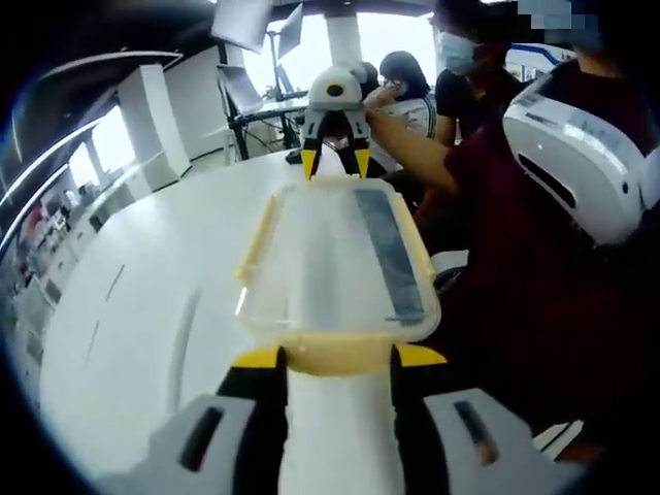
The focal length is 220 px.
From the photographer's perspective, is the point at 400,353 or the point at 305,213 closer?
the point at 400,353

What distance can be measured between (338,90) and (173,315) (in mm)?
414

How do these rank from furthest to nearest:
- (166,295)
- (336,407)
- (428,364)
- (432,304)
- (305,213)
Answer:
1. (166,295)
2. (305,213)
3. (336,407)
4. (432,304)
5. (428,364)

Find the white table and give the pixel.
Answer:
(144,309)

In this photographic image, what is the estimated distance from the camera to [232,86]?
61.3 centimetres

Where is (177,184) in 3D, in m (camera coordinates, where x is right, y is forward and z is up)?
(-0.637, 0.687, 0.252)

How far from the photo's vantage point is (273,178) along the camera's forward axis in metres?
0.51

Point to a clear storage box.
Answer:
(335, 257)

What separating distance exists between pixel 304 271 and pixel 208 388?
0.18 metres

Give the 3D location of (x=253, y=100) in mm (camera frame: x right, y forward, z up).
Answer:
(-363, 756, 646)

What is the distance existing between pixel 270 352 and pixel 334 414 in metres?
0.12

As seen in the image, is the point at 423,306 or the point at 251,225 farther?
the point at 251,225

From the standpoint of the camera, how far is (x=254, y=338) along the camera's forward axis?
0.22 metres

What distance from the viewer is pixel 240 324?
0.762 feet

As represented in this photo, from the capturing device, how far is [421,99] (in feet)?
2.76

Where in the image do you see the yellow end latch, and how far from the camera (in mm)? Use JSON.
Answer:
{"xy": [340, 369], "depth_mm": 110}

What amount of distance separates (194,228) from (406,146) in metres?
0.48

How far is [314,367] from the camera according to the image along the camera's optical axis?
11.0 cm

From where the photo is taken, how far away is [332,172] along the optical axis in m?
0.49

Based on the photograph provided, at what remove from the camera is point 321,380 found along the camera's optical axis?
178mm
